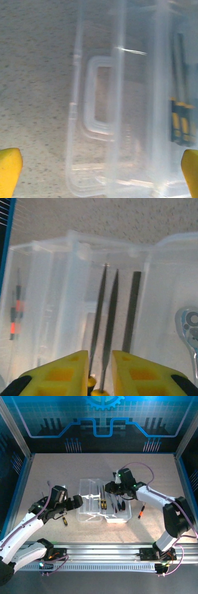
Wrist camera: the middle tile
Seen from the camera, which is farther off, the spot at (125, 227) or the spot at (177, 289)? Answer in JSON.
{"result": "spot at (125, 227)"}
From where the camera stands, is the spot at (169, 307) or the spot at (69, 235) closer? Answer in JSON.
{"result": "spot at (69, 235)"}
Can you measure the spot at (69, 235) to the spot at (125, 271)? Give it in inches. Answer in JSON.
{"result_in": 5.1}
Next, the distance between the spot at (66, 362) and the spot at (125, 227). Give it in inches. Answer in JSON.
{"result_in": 8.8}
Please report the distance between the lens and the spot at (66, 362). Give it in inches. Answer in JSON.
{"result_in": 2.9}
Estimate the true distance between the spot at (23, 257) and the spot at (177, 289). Give it in inches. Answer in JSON.
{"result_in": 7.1}
